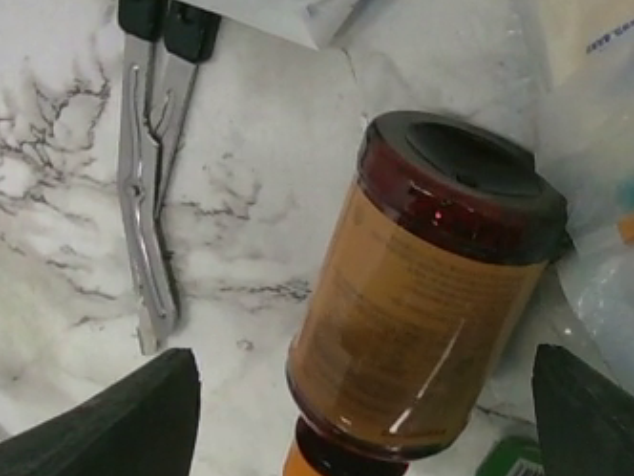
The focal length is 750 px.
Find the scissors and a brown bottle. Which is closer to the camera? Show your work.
Scissors: at (157, 92), depth ≈ 20.4 cm
Brown bottle: at (447, 239), depth ≈ 13.6 cm
Compare the depths: 13.6 < 20.4
Closer: brown bottle
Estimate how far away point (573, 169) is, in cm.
14.1
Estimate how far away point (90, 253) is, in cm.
24.0
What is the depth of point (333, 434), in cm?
16.1
